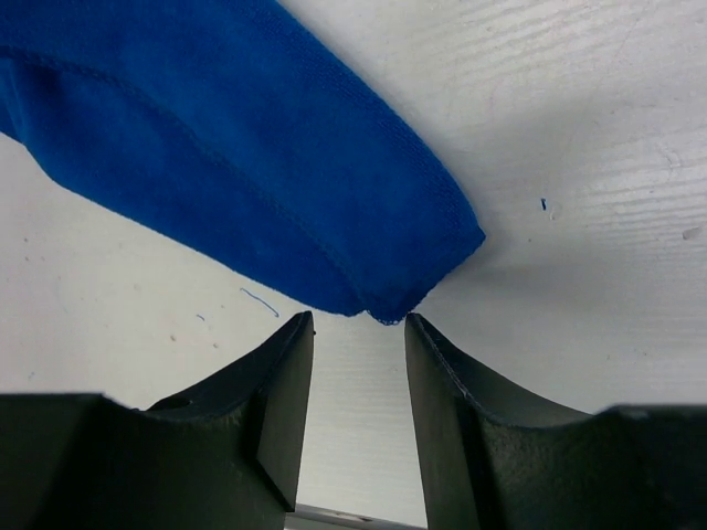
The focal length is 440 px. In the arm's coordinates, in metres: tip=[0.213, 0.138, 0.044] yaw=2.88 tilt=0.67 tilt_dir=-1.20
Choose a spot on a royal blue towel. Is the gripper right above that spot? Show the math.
Royal blue towel: at (202, 118)
Spot straight below the gripper: (385, 298)
Offset right in the image ≈ -0.076 m
Offset up in the image ≈ 0.067 m
Image right, in the arm's axes = (cos(yaw), sin(yaw)) = (cos(2.88), sin(2.88)) = (-0.966, 0.259)
Image up, in the arm's axes = (-sin(yaw), cos(yaw)) = (-0.259, -0.966)
Move = offset right * image right + offset up * image up = -0.076 * (-0.966, 0.259) + 0.067 * (-0.259, -0.966) = (0.056, -0.084) m
Goal = tip + move = (0.213, 0.138) + (0.056, -0.084) = (0.269, 0.054) m
Distance to move = sqrt(0.056^2 + (-0.084)^2) = 0.101 m
Lined up (within 0.02 m)? 0.101 >= 0.02, so no
